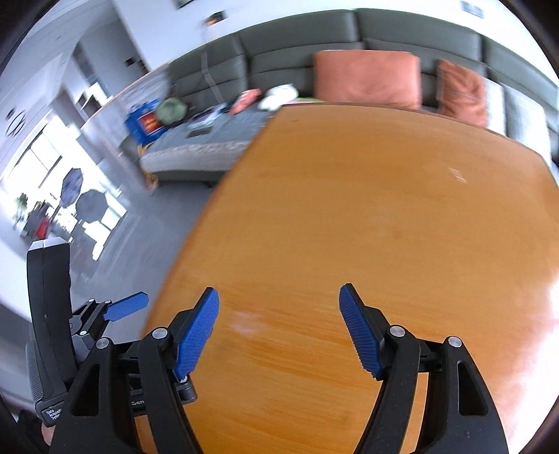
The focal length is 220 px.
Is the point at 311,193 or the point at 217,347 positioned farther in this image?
the point at 311,193

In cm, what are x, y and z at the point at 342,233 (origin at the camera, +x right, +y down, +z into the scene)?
(7.2, -0.3, 23.7)

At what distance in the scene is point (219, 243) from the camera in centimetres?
27.7

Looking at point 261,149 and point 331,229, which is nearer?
point 331,229

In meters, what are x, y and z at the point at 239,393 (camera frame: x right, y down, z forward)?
(-0.040, 0.157, 0.169)

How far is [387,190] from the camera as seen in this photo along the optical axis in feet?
0.829

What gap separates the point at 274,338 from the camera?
7.65 inches

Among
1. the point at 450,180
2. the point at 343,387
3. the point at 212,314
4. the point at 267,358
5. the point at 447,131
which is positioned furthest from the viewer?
the point at 447,131

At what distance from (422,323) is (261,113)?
1.147 metres

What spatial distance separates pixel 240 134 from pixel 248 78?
0.577m

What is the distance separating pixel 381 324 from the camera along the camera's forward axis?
78mm

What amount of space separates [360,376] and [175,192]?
5.722ft

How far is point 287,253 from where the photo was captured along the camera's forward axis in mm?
243

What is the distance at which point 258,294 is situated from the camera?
0.225 m

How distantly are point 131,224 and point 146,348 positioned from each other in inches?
77.75

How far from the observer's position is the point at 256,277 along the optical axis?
0.237 metres

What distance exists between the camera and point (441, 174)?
9.51 inches

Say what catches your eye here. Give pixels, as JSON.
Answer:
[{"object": "grey sofa", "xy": [349, 38]}]
